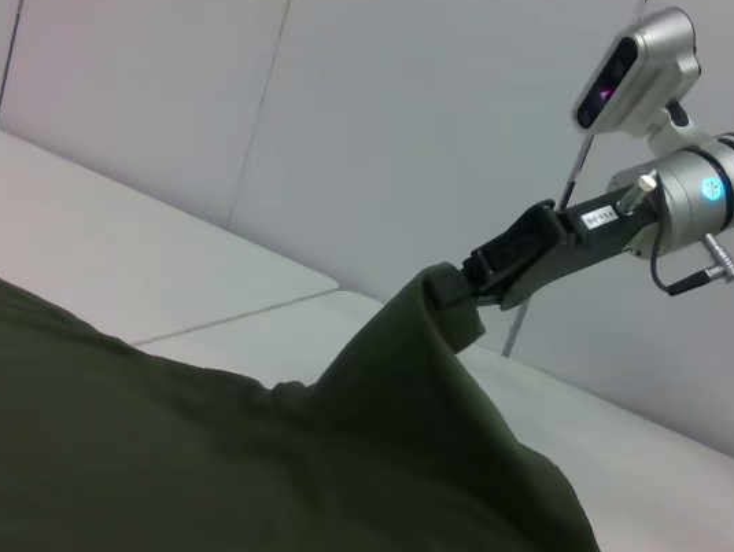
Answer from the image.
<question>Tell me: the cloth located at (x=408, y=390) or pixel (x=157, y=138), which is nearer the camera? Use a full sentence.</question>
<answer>Weighing the cloth located at (x=408, y=390) against pixel (x=157, y=138) for camera distance, the nearer is the cloth located at (x=408, y=390).</answer>
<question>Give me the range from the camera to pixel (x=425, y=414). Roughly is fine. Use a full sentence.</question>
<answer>The distance from the camera to pixel (x=425, y=414) comes out to 514 mm.</answer>
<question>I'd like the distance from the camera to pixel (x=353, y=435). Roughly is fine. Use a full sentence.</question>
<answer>The depth at pixel (x=353, y=435) is 531 mm.</answer>
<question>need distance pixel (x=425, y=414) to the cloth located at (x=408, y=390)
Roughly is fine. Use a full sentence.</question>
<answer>A string stretched from pixel (x=425, y=414) to the cloth located at (x=408, y=390) would measure 18 mm.</answer>
